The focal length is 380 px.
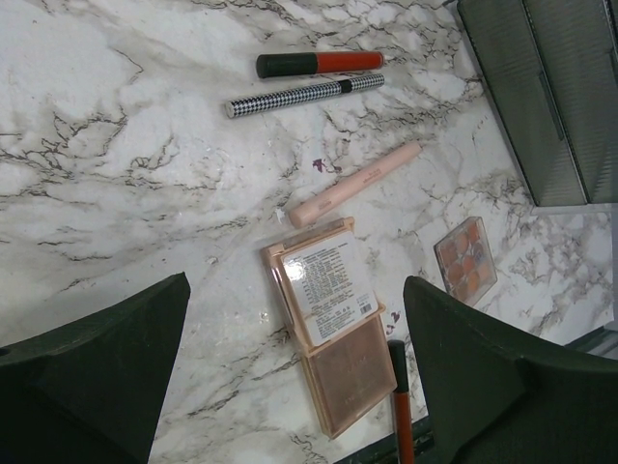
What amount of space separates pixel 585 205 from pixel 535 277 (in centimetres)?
12.5

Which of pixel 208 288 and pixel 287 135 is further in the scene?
pixel 287 135

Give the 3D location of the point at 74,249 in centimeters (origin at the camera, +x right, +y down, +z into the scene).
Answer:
(-11.0, 0.6, 17.4)

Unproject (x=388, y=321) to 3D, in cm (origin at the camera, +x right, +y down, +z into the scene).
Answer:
(6.0, 6.6, 29.7)

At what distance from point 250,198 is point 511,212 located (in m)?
0.31

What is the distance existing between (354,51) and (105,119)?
0.17 m

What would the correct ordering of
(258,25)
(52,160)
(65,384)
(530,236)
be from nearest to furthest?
1. (65,384)
2. (52,160)
3. (258,25)
4. (530,236)

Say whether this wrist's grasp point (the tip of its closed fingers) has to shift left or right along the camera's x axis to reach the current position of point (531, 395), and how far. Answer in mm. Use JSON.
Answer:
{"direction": "right", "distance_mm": 44}

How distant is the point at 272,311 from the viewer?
0.775 feet

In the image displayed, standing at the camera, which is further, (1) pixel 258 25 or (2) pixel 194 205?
(1) pixel 258 25

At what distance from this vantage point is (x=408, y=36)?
0.31 meters

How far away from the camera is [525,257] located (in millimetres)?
431

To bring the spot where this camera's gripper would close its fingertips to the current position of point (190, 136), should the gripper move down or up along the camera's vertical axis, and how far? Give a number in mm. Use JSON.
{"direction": "up", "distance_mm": 73}

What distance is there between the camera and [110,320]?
0.10 metres

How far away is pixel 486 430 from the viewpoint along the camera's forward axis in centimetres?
8.0

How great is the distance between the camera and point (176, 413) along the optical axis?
0.660ft

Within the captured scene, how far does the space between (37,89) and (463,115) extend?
0.33 meters

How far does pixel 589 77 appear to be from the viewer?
286 millimetres

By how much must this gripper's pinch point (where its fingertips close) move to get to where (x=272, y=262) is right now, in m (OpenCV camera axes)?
(-0.017, -0.004, 0.076)

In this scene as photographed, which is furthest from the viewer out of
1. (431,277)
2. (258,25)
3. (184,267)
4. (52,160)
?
(431,277)

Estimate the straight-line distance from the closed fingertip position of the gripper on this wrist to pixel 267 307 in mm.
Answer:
91

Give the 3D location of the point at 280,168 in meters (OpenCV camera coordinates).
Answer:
(-0.020, -0.043, 0.239)

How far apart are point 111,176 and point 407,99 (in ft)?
0.77

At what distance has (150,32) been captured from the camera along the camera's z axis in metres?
0.19

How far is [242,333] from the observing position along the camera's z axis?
8.83 inches

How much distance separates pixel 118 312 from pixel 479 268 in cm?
32.7

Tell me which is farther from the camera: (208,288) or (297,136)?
(297,136)
